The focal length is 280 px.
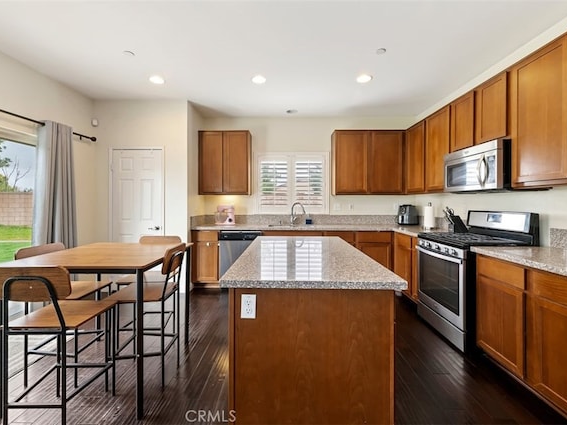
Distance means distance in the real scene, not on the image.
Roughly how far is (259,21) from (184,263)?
120 inches

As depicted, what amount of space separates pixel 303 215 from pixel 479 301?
2822 millimetres

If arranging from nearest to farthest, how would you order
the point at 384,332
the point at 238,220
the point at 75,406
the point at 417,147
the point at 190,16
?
the point at 384,332 → the point at 75,406 → the point at 190,16 → the point at 417,147 → the point at 238,220

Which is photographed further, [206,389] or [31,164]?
[31,164]

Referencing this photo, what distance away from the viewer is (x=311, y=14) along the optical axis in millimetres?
2138

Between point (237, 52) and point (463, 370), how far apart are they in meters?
3.29

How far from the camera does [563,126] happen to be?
1.89m

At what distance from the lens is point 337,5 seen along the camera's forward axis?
6.72 feet

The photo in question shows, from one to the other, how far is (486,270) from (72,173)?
4.34 meters

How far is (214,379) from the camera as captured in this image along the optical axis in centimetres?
204

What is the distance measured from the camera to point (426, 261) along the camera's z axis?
300 centimetres

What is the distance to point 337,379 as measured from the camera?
4.19 ft

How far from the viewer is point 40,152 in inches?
120

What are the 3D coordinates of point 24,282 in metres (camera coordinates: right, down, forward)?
(-1.38, 0.37, 1.51)

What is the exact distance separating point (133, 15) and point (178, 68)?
851 millimetres

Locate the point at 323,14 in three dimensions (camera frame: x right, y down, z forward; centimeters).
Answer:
(30, -149, 214)

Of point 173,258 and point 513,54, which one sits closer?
point 173,258

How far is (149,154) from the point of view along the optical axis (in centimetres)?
402

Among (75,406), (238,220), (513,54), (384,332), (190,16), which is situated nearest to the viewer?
(384,332)

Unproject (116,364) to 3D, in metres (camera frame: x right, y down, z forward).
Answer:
(-1.33, 1.21, 2.24)

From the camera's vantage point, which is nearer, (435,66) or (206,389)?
(206,389)

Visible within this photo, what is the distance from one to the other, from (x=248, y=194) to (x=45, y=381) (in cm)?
313

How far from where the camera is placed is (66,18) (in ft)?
7.21
